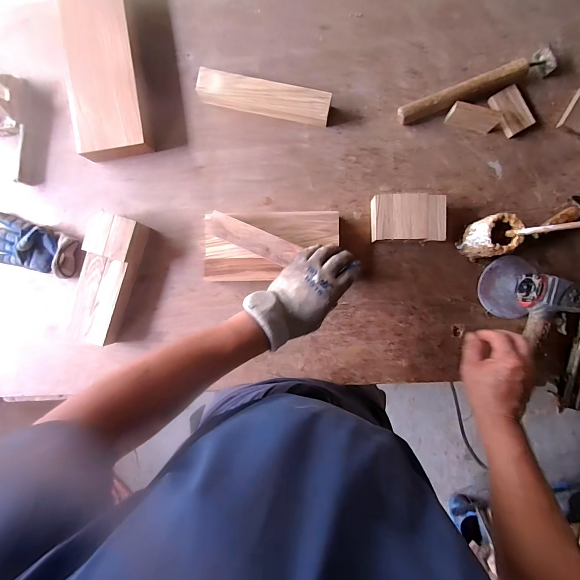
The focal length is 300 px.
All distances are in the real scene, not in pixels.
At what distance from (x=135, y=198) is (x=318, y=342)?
0.48 m

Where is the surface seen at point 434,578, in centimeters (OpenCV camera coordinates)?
(9.3, 18.6, 19.4)

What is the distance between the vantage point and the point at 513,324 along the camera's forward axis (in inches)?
22.94

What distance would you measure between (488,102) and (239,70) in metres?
0.48

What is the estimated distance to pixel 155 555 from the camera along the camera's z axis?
15.9 centimetres

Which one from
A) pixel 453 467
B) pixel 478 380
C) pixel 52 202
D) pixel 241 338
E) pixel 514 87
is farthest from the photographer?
pixel 453 467

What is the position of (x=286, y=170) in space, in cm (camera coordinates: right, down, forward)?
(-0.7, -23.6, 59.5)

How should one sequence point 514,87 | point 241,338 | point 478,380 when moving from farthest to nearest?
point 514,87 → point 478,380 → point 241,338

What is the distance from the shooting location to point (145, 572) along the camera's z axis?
0.15m

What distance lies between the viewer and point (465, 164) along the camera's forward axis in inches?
22.79

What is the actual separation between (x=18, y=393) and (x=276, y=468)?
0.71 metres

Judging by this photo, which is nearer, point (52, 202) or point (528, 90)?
point (528, 90)

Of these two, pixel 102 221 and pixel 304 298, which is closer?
pixel 304 298

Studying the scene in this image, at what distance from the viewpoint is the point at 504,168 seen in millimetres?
565

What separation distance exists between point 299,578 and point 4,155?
0.87 metres

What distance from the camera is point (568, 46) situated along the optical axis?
542 mm

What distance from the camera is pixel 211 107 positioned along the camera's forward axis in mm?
593

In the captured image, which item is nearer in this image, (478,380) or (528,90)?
(478,380)

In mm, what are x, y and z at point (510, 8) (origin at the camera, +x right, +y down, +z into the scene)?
(390, -497, 531)

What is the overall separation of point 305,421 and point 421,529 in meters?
0.12

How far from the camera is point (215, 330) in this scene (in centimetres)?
37.1

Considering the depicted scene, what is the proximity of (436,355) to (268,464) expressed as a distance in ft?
1.51

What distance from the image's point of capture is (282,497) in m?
0.20
